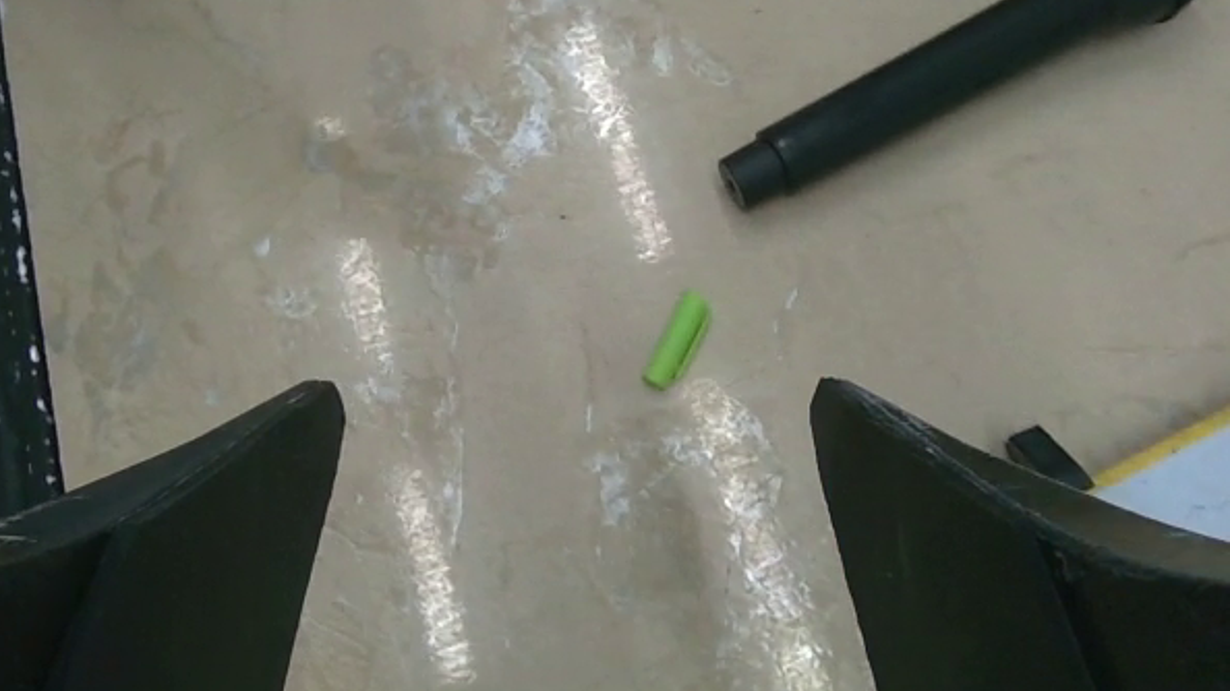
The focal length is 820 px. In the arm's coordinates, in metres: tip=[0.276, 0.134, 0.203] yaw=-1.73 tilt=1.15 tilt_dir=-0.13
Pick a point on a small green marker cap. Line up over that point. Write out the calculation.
Small green marker cap: at (688, 323)
Spot straight below the gripper: (610, 472)
Gap right in the image ≈ 0.033 m
Gap up in the image ≈ 0.059 m
Image right, in the arm's axes = (cos(yaw), sin(yaw)) = (cos(-1.73), sin(-1.73)) = (-0.159, -0.987)
Image up, in the arm's axes = (-sin(yaw), cos(yaw)) = (0.987, -0.159)
Move = gap right × image right + gap up × image up = 0.033 × (-0.159, -0.987) + 0.059 × (0.987, -0.159) = (0.053, -0.042) m
Target = tip + move = (0.276, 0.134) + (0.053, -0.042) = (0.329, 0.092) m
Length of the move = √(0.053² + (-0.042)²) = 0.068 m
Lined up already (within 0.02 m)? 0.068 ≥ 0.02, so no
